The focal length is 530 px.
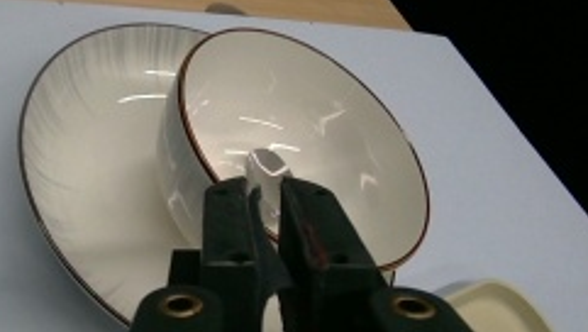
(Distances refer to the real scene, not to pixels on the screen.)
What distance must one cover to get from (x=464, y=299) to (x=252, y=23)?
0.755ft

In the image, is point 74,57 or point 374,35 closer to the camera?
point 74,57

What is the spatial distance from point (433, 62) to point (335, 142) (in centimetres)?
28.7

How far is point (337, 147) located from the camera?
256 millimetres

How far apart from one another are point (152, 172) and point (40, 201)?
0.212 ft

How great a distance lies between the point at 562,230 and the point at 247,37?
0.333 m

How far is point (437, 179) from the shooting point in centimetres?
39.2

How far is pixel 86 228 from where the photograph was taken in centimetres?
20.6

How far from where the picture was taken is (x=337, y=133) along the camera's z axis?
0.838 feet

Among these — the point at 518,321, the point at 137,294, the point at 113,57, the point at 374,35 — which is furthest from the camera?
the point at 374,35

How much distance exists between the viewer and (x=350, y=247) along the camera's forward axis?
0.085m

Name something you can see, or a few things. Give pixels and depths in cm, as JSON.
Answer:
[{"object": "bowl", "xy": [306, 135], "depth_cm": 25.6}]

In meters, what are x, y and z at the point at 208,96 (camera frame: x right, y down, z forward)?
(-0.036, -0.029, 0.222)

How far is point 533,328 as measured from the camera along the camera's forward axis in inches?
13.02

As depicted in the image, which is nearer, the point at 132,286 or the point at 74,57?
the point at 132,286

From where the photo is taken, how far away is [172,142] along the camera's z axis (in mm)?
183

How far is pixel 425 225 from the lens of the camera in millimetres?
219

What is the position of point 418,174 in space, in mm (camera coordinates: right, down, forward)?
(53, 4, 240)
